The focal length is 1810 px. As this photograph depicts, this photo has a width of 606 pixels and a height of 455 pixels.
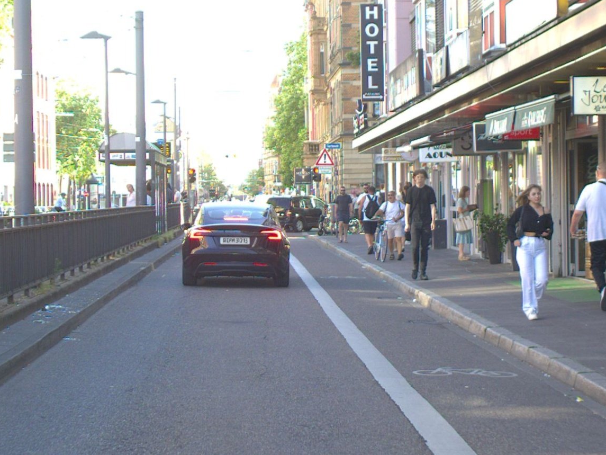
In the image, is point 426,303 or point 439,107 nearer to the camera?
point 426,303

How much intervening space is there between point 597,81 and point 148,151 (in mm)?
27451

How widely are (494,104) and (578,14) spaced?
9980 mm

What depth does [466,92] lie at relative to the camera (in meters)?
38.6

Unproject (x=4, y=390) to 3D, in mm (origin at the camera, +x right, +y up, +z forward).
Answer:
(-2242, -1213, 13567)

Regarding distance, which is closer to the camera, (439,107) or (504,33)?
(504,33)

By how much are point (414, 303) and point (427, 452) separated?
18.3 metres

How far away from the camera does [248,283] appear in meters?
30.0

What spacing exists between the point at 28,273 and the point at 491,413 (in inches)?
299

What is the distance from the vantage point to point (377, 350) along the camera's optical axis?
1995cm

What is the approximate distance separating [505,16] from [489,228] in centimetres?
758

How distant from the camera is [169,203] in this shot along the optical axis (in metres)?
52.2

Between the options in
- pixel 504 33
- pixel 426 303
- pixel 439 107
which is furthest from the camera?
pixel 439 107

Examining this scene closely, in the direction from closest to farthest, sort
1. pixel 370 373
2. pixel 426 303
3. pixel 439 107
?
pixel 370 373, pixel 426 303, pixel 439 107

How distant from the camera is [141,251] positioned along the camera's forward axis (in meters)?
38.4

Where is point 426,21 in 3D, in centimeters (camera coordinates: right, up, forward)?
(362, 595, 5312)

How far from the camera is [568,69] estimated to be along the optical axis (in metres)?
24.9

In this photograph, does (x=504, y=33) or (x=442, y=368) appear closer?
(x=442, y=368)

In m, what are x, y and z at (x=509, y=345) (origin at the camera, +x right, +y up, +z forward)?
(2.22, -1.25, 19.59)

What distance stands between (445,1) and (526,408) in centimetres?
3356

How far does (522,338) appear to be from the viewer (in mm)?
20171

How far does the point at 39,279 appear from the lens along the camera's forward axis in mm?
20851

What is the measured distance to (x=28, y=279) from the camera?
65.7 ft
